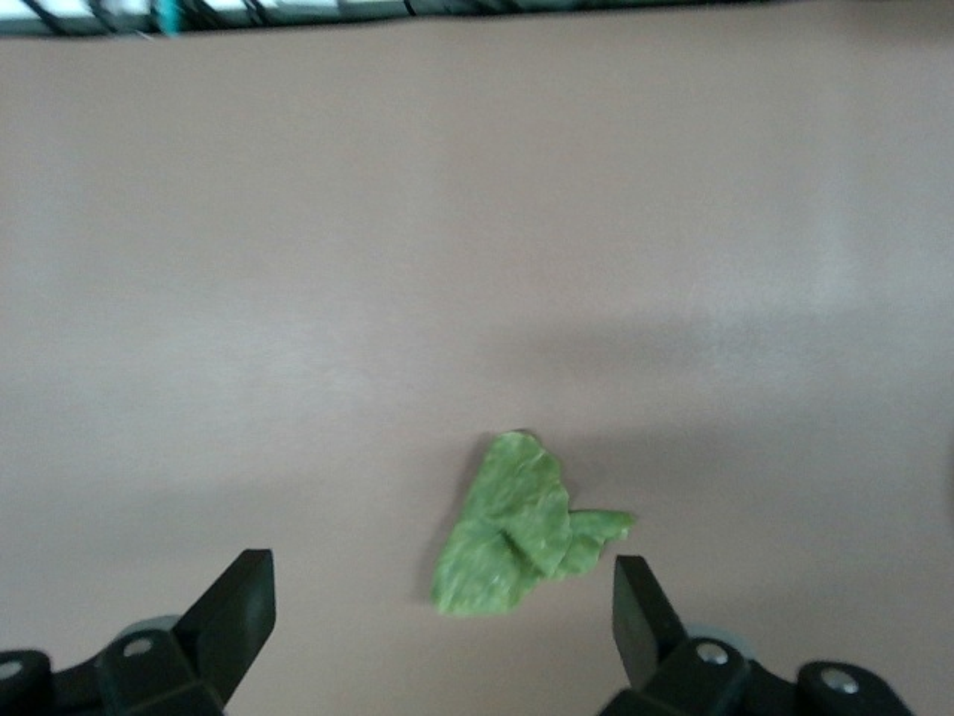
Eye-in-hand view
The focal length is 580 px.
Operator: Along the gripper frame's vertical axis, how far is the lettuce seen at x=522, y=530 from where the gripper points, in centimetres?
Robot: 5.1 cm down.
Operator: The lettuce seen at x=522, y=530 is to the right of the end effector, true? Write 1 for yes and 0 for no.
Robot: 1
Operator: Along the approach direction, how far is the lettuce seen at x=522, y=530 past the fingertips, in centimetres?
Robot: 17.4 cm.
